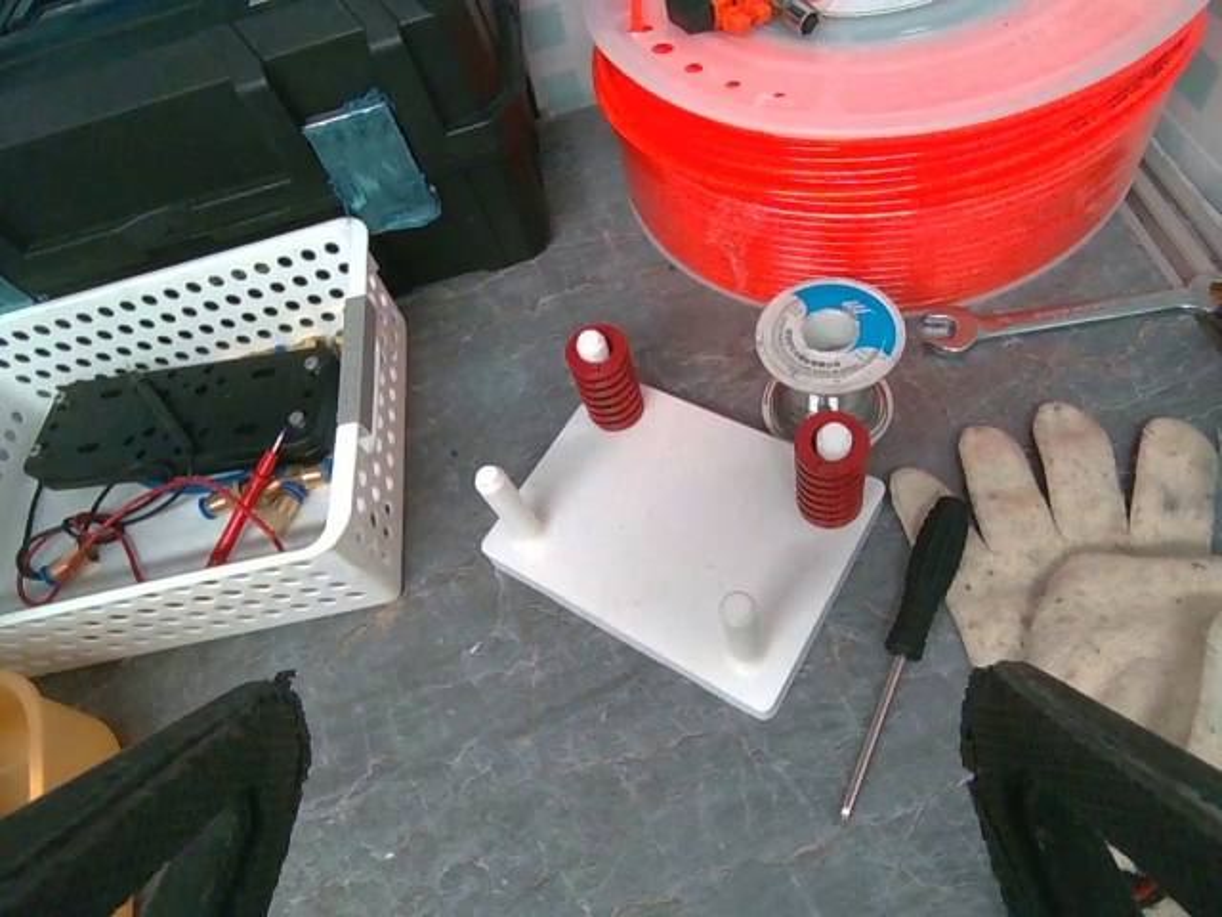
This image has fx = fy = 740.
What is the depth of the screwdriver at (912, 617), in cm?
30.8
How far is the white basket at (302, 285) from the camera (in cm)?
41.3
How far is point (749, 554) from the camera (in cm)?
33.6
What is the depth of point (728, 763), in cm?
30.8
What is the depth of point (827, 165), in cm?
32.4
